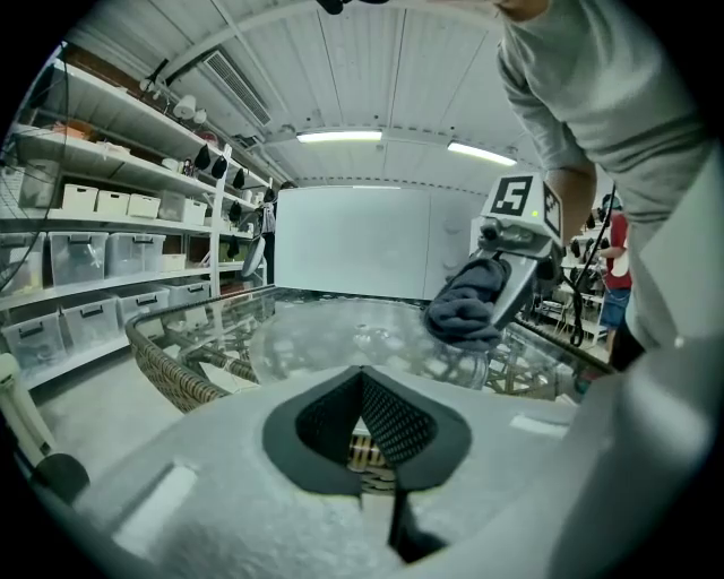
Need depth of point column 454, row 337 from the camera. In centimetres, please. Digits only.
15.8
What is the range offset of point column 432, row 278 behind point column 235, row 316 (centimetres)? Digits only.
10.9
Estimate the distance from the camera to point column 379, row 180. In centimetres, please. Digits only.
404.3
What's the camera depth reading for point column 451, row 209 (centimetres)? Digits only.
33.2
Camera distance of point column 405, row 192 (centimetres)? Digits only.
34.2
